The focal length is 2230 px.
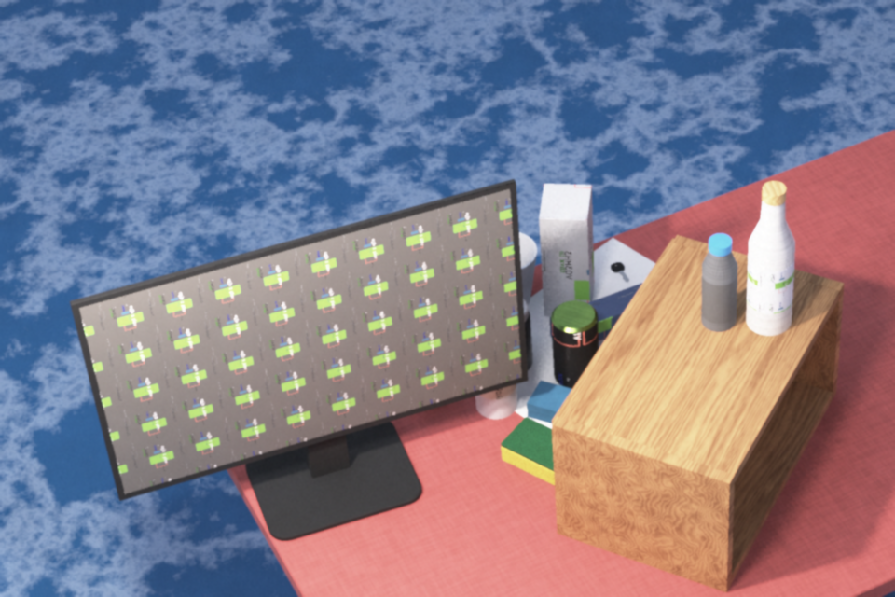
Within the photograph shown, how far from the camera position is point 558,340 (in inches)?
124.39

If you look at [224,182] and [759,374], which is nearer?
[759,374]

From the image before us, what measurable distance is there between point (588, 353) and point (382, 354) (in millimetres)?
339

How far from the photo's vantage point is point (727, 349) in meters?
2.957

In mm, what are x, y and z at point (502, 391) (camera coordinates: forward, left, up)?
(3150, -77, -131)

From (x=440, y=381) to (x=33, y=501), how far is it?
1.208 meters

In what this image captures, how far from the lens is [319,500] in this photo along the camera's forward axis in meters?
3.083

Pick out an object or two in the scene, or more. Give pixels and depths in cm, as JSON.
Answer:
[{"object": "bottle", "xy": [719, 285], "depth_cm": 292.5}, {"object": "box", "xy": [566, 244], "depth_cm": 323.0}]

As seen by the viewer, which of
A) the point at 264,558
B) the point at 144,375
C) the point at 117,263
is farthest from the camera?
the point at 117,263

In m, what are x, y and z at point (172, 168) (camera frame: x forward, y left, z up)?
(4.651, 0.572, 0.271)

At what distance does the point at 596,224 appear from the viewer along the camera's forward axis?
174.55 inches

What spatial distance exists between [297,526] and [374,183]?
5.308 feet

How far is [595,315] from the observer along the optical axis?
3153mm

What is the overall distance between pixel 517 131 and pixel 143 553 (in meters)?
1.303

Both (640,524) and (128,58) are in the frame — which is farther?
(128,58)

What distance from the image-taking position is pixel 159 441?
2.956 meters

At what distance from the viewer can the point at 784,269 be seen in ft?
9.493

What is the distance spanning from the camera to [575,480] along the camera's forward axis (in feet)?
9.610
